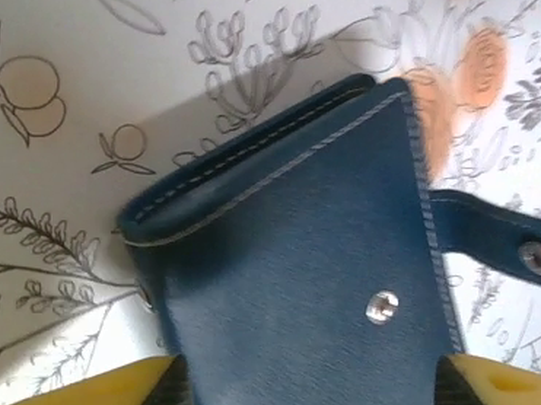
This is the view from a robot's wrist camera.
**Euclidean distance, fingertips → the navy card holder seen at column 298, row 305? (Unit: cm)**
roughly 2.9cm

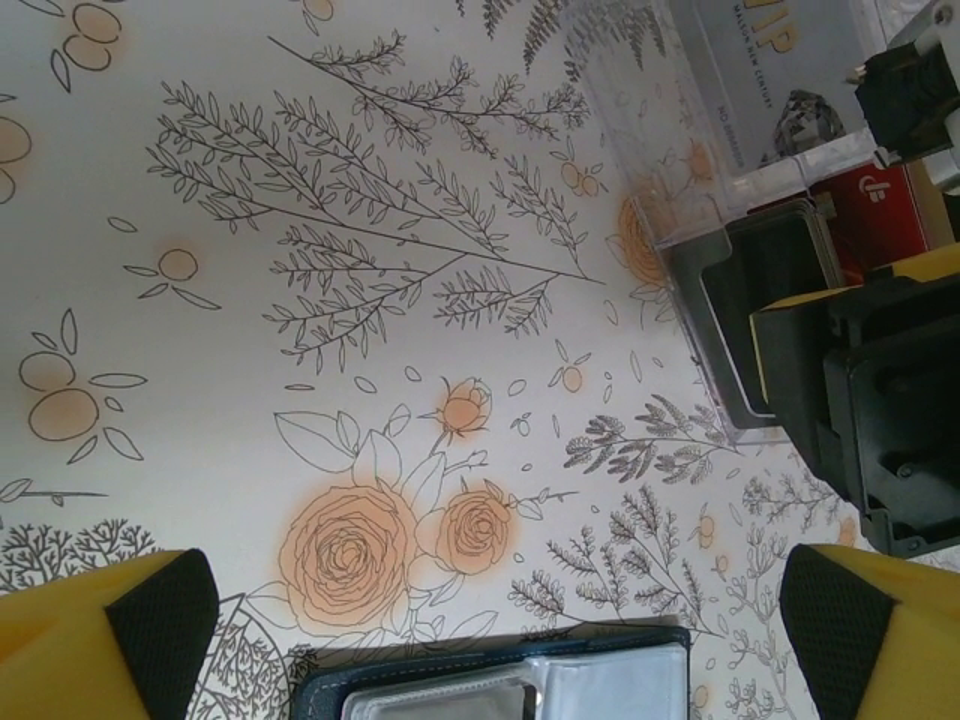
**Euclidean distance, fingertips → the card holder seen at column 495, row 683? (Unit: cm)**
roughly 9.9cm

